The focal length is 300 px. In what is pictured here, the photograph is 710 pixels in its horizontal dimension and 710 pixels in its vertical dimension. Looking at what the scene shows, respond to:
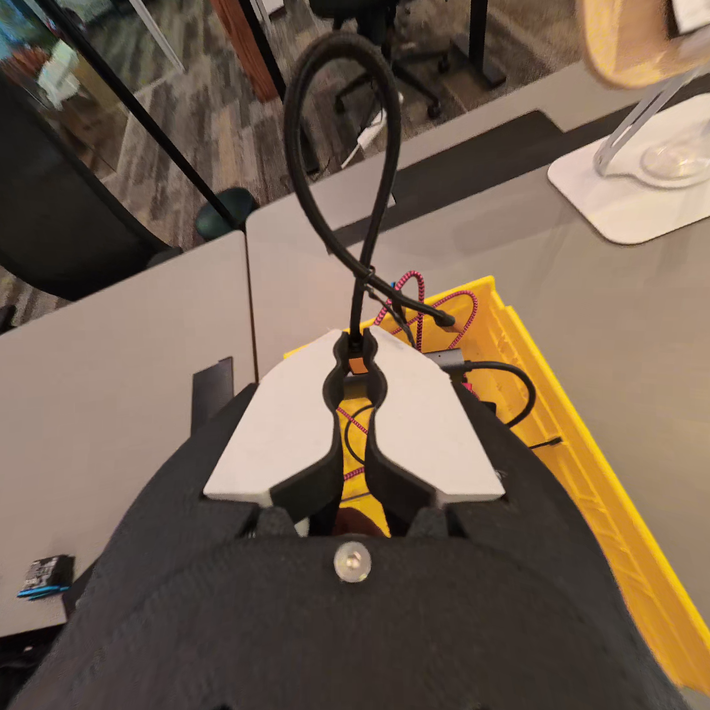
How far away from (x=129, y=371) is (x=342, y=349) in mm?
563

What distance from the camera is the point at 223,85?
250.6 cm

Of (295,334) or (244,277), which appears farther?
(244,277)

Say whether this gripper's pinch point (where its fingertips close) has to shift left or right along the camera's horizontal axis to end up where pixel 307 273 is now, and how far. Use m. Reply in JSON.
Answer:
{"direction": "left", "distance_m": 0.077}

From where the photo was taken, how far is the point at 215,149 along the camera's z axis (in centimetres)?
213.6

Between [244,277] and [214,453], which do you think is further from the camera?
[244,277]

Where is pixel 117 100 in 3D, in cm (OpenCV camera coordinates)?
(-224.9, -241.0, 282.4)

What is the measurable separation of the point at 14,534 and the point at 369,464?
699 millimetres

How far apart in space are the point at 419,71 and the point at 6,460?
2.46m

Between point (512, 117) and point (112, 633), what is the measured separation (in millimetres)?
667

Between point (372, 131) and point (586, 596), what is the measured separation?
177.1 cm

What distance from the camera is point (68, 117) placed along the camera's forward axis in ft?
8.45

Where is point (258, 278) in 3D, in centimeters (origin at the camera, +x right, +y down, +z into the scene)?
(-16.4, -13.0, 50.7)

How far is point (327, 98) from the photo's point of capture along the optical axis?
196.1cm

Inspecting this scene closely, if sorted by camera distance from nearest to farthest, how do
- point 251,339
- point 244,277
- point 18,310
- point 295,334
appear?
point 295,334 → point 251,339 → point 244,277 → point 18,310

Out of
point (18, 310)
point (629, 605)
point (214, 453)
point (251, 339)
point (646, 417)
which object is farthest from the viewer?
point (18, 310)

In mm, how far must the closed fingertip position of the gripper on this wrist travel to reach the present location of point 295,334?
309

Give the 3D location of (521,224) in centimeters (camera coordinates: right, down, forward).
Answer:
(22.2, -17.4, 39.7)

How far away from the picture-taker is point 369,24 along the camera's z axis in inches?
54.00

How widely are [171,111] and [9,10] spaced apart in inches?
140.03

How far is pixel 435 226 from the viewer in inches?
17.27

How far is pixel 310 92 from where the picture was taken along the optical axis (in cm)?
205.6

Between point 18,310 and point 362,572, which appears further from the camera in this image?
point 18,310

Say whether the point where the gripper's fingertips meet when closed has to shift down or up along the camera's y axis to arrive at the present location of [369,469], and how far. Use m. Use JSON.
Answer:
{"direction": "down", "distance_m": 0.038}

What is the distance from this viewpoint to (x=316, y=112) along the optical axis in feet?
6.35

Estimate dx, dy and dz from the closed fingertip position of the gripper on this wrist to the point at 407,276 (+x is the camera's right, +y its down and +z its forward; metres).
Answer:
(0.038, -0.047, 0.076)

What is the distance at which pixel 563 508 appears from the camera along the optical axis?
0.06m
